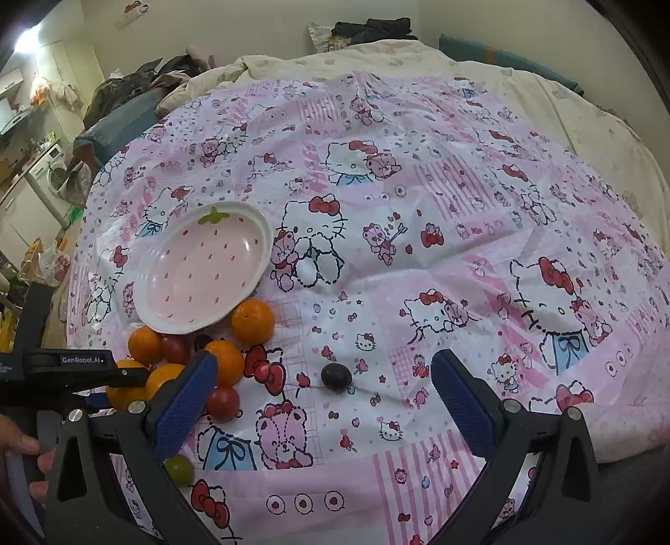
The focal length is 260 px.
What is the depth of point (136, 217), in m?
0.36
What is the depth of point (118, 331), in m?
0.26
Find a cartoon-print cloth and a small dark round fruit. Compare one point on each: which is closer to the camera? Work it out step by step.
Cartoon-print cloth: at (429, 224), depth ≈ 28.1 cm
Small dark round fruit: at (336, 377), depth ≈ 19.7 cm
Comparison: 19.7 < 28.1
Answer: small dark round fruit
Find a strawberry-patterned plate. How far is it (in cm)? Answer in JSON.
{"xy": [210, 258], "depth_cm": 31.3}
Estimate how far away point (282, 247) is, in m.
0.30
